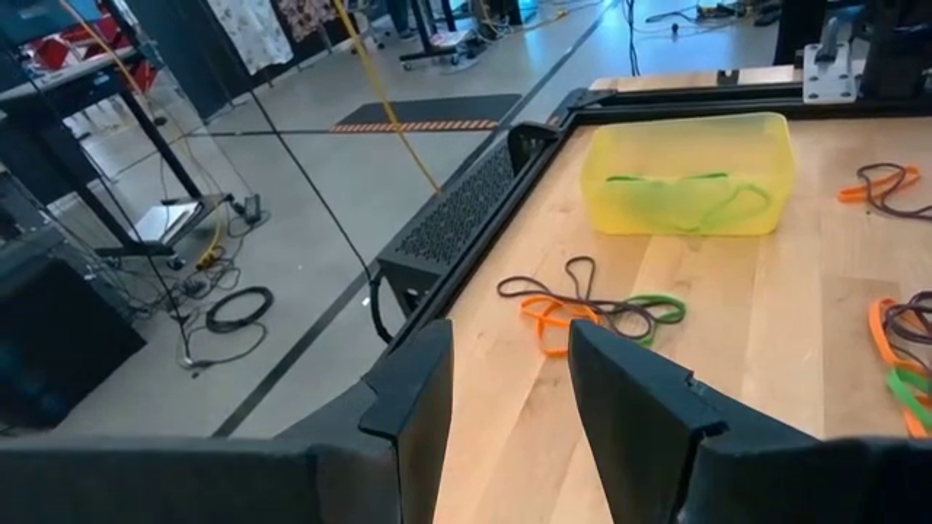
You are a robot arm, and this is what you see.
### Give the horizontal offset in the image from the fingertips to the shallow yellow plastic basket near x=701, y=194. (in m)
Right: 0.197 m

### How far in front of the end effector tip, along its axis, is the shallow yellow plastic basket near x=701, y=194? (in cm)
32.4 cm

